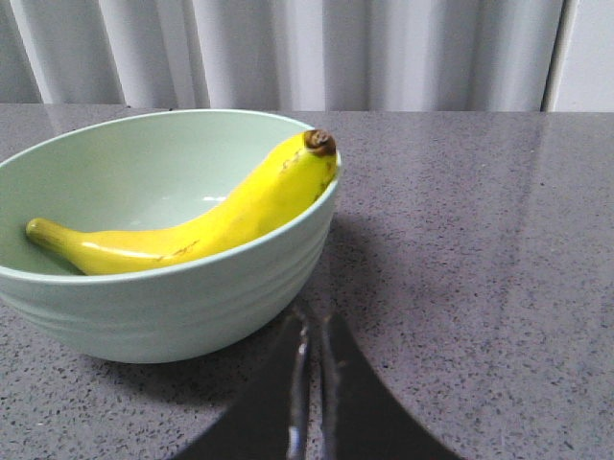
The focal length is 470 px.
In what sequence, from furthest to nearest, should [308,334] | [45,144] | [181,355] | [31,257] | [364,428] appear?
1. [45,144]
2. [31,257]
3. [181,355]
4. [308,334]
5. [364,428]

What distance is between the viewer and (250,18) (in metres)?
0.598

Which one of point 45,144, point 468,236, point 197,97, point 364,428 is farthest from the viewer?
point 197,97

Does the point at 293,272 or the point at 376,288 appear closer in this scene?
the point at 293,272

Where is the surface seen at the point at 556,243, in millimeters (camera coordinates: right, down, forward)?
(178, 17, 342)

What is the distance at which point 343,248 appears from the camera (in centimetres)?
34.8

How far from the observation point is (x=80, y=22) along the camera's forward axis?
0.636 m

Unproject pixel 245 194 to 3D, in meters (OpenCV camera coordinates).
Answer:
(-0.035, -0.014, 0.249)

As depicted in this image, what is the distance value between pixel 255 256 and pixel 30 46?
65.8cm

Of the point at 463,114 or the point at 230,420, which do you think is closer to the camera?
the point at 230,420

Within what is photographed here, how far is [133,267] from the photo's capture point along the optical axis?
10.57 inches

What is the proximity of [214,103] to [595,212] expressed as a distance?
1.595 ft

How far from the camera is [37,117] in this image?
2.132ft

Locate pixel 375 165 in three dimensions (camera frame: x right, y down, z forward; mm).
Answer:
(65, -55, 471)

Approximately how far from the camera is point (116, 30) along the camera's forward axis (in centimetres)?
63.0

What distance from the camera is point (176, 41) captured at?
2.076ft

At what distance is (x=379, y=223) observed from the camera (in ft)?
1.236

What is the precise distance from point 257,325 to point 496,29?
0.495 metres

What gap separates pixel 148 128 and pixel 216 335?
0.599ft

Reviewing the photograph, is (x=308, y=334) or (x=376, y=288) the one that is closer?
(x=308, y=334)

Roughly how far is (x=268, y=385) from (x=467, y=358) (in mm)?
202

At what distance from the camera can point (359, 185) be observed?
0.436m

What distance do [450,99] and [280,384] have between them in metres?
0.587
